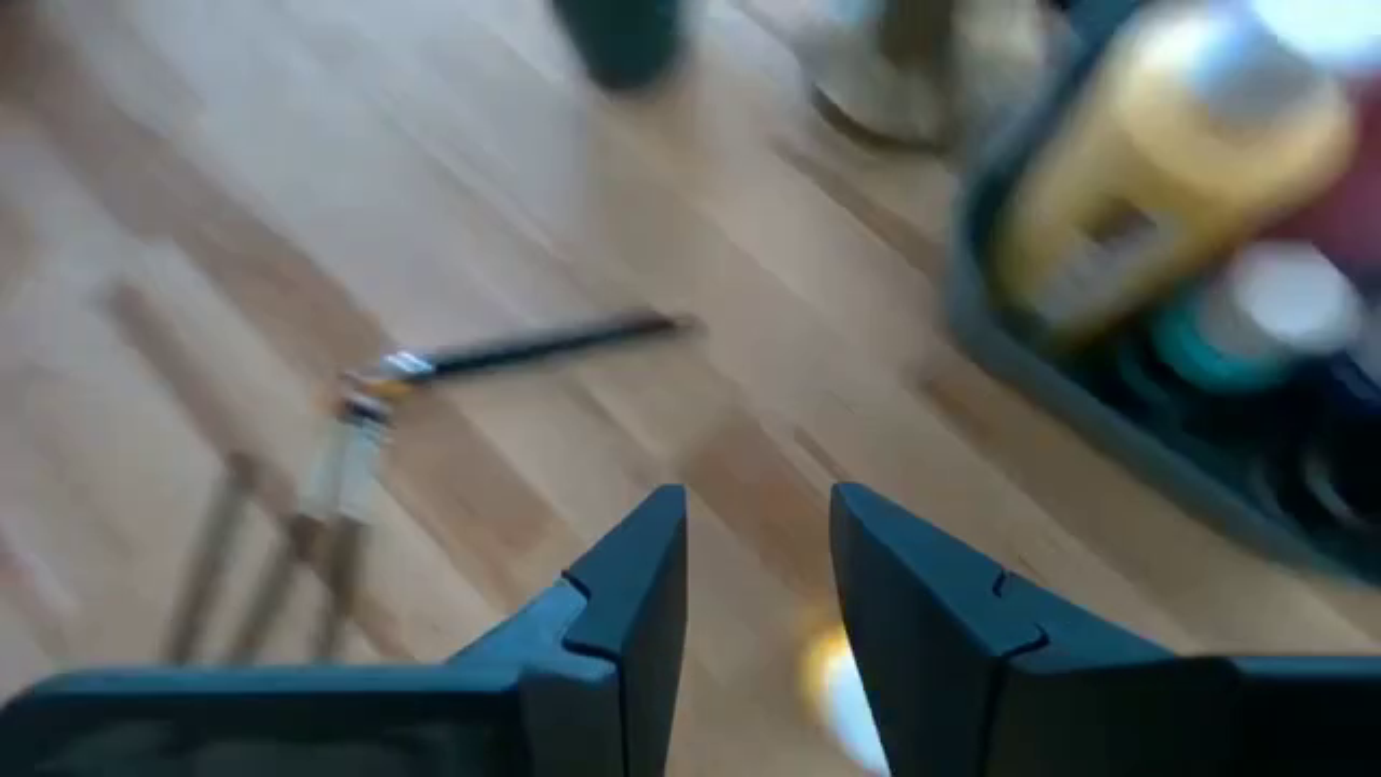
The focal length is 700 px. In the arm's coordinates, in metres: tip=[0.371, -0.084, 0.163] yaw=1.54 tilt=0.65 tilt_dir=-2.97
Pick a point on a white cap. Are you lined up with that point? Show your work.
White cap: pixel (1282, 309)
Where the gripper would land, going straight down: (796, 554)
Error right in the image ≈ 0.129 m
Error up in the image ≈ 0.057 m
Image right, in the arm's axes = (cos(yaw), sin(yaw)) = (cos(1.54), sin(1.54)) = (0.031, 1.000)
Image up, in the arm's axes = (-sin(yaw), cos(yaw)) = (-1.000, 0.031)
Move = error right * image right + error up * image up = 0.129 * (0.031, 1.000) + 0.057 * (-1.000, 0.031) = (-0.053, 0.131) m
Goal = tip + move = (0.371, -0.084) + (-0.053, 0.131) = (0.318, 0.047) m
Length of the move = sqrt((-0.053)^2 + 0.131^2) = 0.141 m
Lined up (within 0.02 m)? 0.141 >= 0.02, so no
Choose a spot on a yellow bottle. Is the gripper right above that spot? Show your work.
Yellow bottle: pixel (1200, 141)
Where the gripper would land, going straight down: (796, 554)
Error right in the image ≈ 0.094 m
Error up in the image ≈ 0.083 m
Image right, in the arm's axes = (cos(yaw), sin(yaw)) = (cos(1.54), sin(1.54)) = (0.031, 1.000)
Image up, in the arm's axes = (-sin(yaw), cos(yaw)) = (-1.000, 0.031)
Move = error right * image right + error up * image up = 0.094 * (0.031, 1.000) + 0.083 * (-1.000, 0.031) = (-0.080, 0.097) m
Goal = tip + move = (0.371, -0.084) + (-0.080, 0.097) = (0.291, 0.013) m
Length of the move = sqrt((-0.080)^2 + 0.097^2) = 0.126 m
Lined up (within 0.02 m)? 0.126 >= 0.02, so no
